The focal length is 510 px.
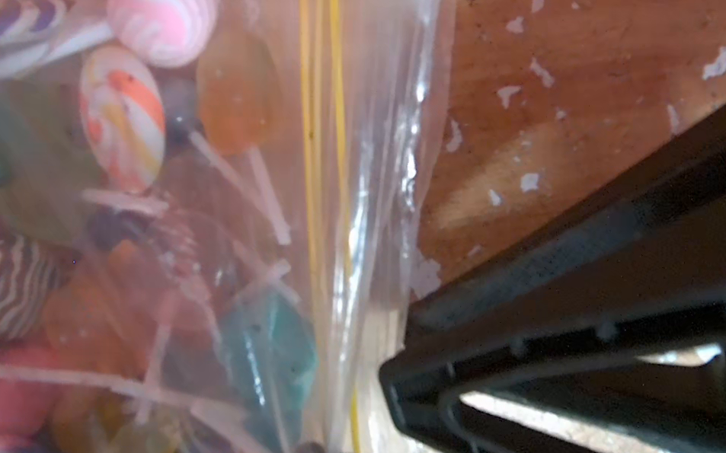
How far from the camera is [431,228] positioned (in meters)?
0.138

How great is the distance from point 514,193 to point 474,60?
35 millimetres

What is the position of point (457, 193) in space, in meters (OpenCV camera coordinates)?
(0.025, -0.009, 0.139)

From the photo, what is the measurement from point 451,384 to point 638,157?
8.8 centimetres

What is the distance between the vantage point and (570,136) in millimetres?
144

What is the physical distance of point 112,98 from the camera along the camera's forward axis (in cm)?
11.5

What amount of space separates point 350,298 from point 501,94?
6.5 centimetres

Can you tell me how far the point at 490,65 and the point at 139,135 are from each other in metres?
0.091

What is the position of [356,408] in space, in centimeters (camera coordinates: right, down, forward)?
(-0.2, 4.4, 13.7)

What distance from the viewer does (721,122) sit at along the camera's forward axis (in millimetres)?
101

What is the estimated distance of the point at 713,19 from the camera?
150 millimetres

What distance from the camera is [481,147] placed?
0.139 meters

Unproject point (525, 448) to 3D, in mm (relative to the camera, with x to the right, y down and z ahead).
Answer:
(33, 42, 111)

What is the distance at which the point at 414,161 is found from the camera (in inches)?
5.31

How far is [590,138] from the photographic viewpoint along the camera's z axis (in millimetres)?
145

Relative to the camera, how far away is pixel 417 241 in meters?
0.137

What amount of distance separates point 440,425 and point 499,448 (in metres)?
0.012
